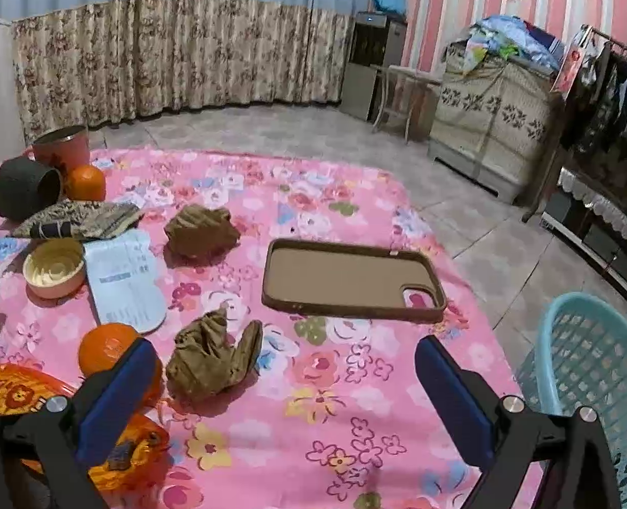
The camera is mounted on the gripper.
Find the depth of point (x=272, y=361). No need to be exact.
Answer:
19 cm
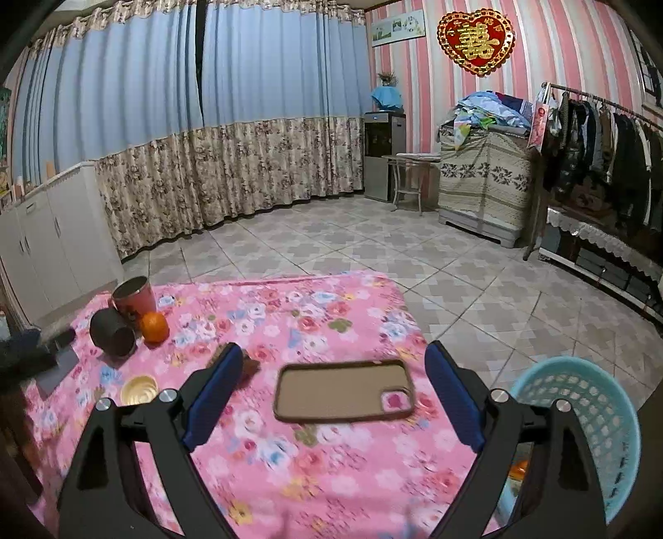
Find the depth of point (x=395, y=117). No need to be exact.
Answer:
232 cm
